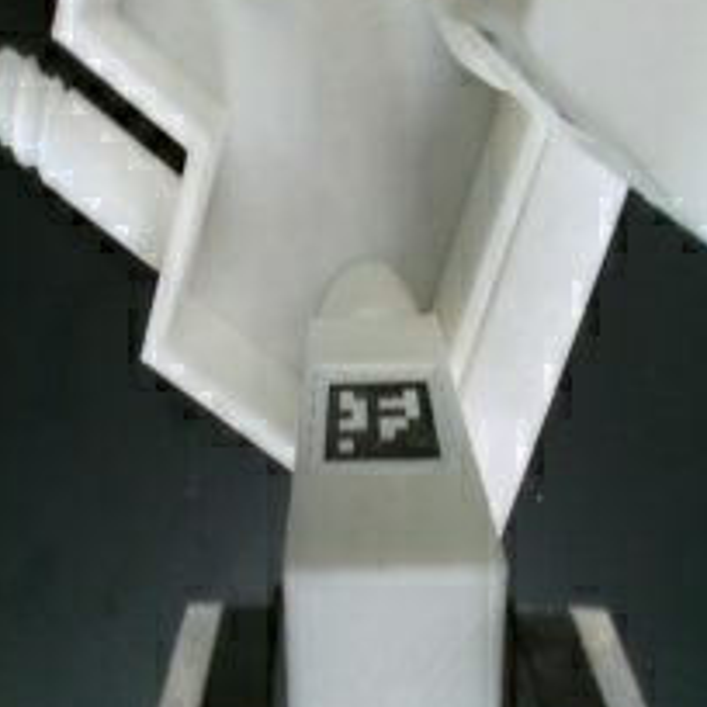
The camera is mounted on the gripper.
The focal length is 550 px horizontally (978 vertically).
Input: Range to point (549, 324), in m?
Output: 0.135 m.
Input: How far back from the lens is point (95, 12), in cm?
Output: 12.6 cm.
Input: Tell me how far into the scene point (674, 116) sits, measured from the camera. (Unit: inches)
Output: 2.6 in.
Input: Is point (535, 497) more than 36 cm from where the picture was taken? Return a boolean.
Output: False
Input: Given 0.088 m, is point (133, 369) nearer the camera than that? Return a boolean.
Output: False
